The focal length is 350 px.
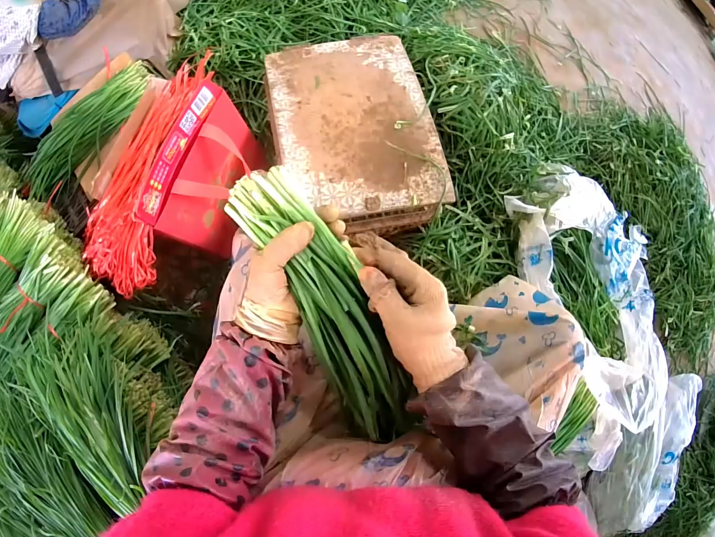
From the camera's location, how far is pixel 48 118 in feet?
2.239

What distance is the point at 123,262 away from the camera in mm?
482

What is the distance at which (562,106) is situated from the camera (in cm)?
96.5

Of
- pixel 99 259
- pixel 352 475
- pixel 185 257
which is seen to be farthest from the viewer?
pixel 185 257

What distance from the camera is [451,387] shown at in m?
0.292

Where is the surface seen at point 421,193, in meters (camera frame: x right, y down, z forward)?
(0.124, -0.142, 0.657)

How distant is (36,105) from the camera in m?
0.658

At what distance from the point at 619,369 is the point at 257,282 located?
0.861m

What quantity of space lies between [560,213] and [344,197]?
1.667ft

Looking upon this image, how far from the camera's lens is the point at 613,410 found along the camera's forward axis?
0.622 m

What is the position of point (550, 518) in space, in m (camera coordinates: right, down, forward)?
(0.182, 0.205, 0.213)

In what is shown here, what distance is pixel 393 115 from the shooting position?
2.222 ft

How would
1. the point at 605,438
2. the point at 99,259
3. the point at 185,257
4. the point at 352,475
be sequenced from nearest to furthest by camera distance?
1. the point at 352,475
2. the point at 99,259
3. the point at 605,438
4. the point at 185,257

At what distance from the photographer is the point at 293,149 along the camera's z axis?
0.656m

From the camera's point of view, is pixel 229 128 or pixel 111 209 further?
pixel 229 128

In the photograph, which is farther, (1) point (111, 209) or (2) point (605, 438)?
(2) point (605, 438)

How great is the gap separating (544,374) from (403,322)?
11.26 inches

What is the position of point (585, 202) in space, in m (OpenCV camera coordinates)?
(0.575, -0.173, 0.729)

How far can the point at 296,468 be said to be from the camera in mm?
326

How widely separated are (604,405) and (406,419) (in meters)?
0.605

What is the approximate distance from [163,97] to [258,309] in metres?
0.479

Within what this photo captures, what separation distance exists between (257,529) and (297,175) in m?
0.590
